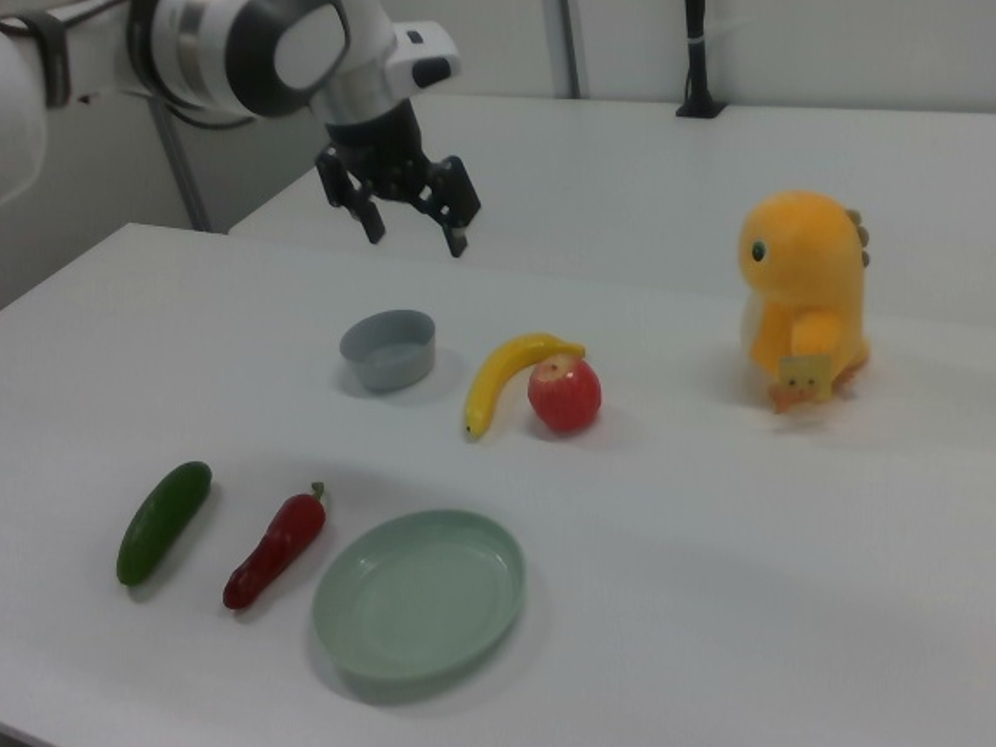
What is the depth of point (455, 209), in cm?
92.9
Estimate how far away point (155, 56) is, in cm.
75.3
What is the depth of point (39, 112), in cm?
59.8
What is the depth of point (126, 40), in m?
0.763
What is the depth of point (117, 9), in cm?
76.1
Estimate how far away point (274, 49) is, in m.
0.728
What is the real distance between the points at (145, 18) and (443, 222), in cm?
30.1
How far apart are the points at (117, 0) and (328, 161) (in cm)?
23.9
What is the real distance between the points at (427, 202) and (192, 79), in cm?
24.9
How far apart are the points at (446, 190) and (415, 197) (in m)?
0.035
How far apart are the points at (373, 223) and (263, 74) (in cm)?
29.1
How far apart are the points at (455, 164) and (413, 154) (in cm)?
3.7
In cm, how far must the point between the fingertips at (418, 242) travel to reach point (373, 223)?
4.8
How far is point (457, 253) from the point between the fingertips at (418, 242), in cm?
5.1
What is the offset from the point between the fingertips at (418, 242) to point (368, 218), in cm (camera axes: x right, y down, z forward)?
-4.7, -2.3, -0.6
